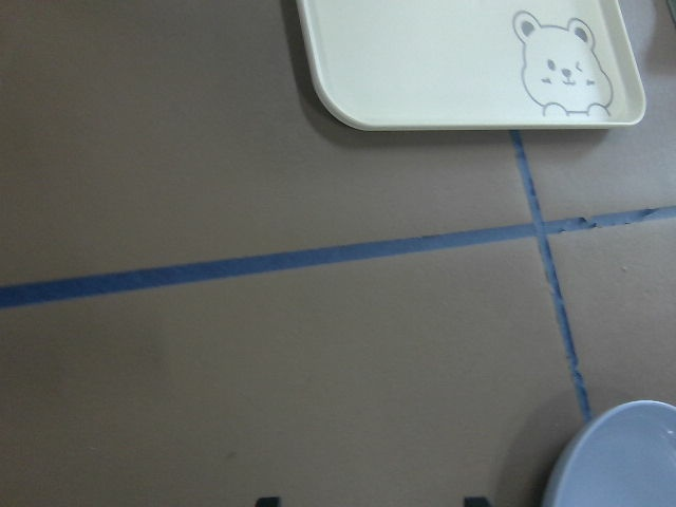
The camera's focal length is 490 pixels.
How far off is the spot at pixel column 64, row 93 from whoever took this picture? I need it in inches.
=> About 9.8 in.
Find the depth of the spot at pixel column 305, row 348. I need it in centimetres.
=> About 27.5 cm.
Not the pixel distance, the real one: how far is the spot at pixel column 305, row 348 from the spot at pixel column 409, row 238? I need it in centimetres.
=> About 9.8 cm.
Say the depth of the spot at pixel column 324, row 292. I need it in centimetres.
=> About 28.5 cm.
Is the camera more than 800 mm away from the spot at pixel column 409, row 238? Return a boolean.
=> False
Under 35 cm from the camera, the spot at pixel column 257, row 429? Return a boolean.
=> True
